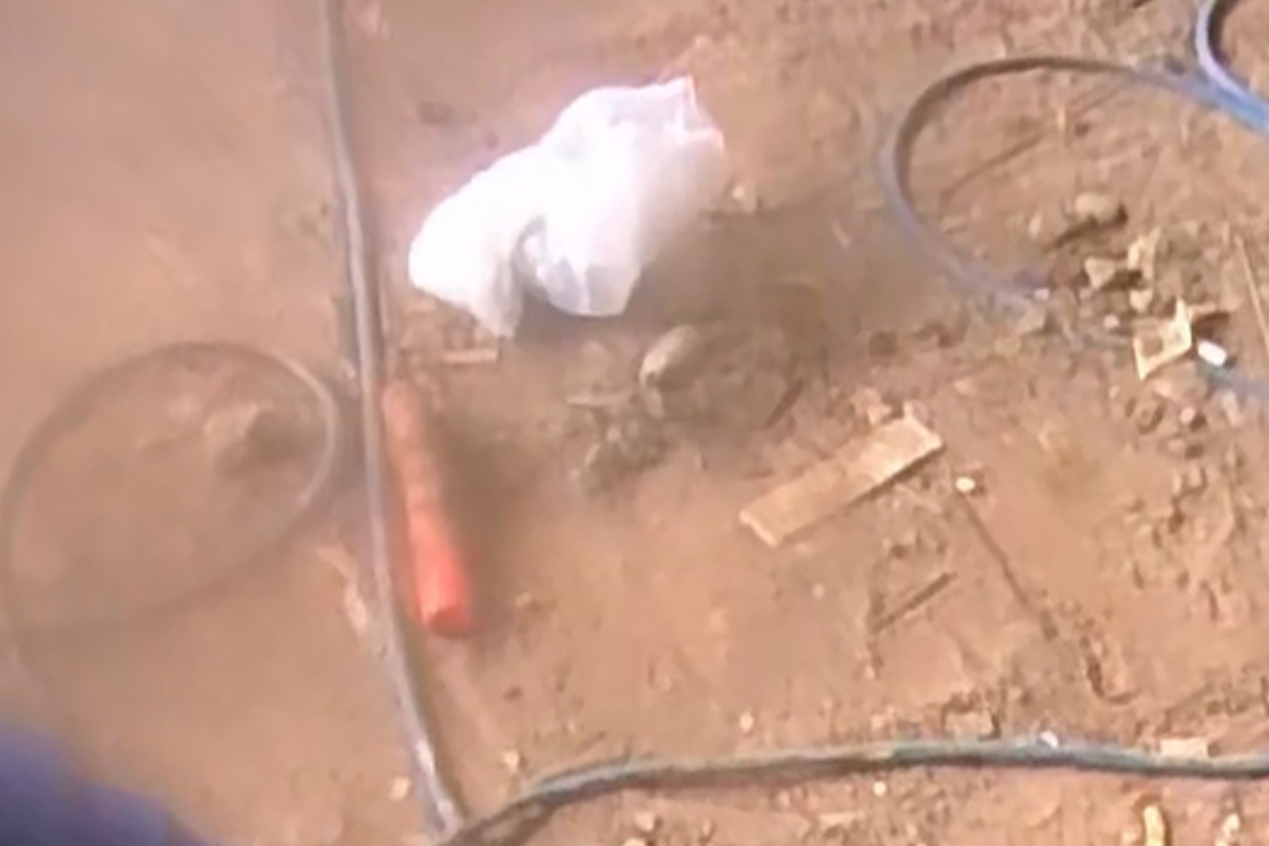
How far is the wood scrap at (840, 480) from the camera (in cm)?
100.6
